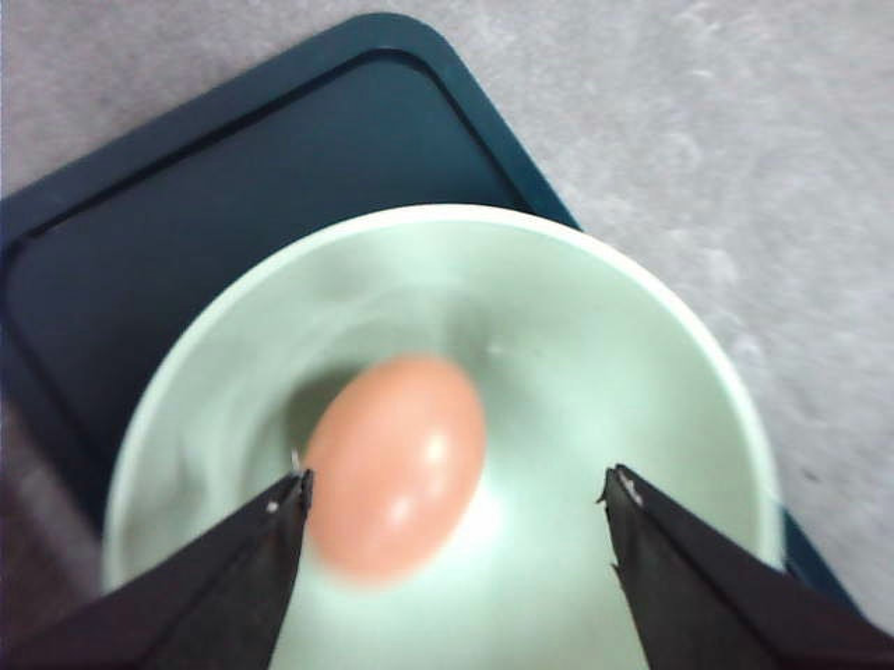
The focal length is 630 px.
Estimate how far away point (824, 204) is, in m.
0.228
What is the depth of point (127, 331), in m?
0.182
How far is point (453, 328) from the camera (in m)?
0.177
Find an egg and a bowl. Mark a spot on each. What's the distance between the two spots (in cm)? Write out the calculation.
Egg: pixel (396, 447), depth: about 15.6 cm
Bowl: pixel (594, 369), depth: about 17.1 cm
Offset in the image plane: about 5.5 cm
Depth offset = 17.1 - 15.6 = 1.5 cm
Total distance = sqrt(offset in the image plane^2 + depth offset^2) = sqrt(5.5^2 + 1.5^2) = 5.7 cm
